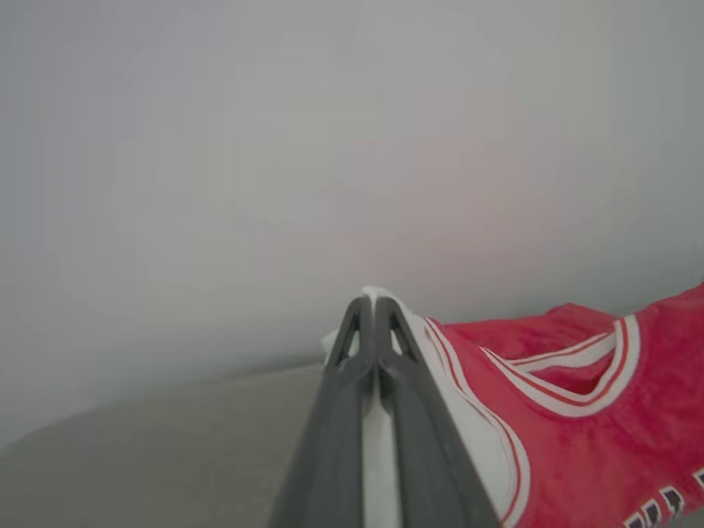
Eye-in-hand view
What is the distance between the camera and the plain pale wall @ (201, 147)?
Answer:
about 11.3 inches
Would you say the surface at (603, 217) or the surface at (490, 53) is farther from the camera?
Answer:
the surface at (603, 217)
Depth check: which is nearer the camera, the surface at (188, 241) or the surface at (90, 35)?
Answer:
the surface at (90, 35)
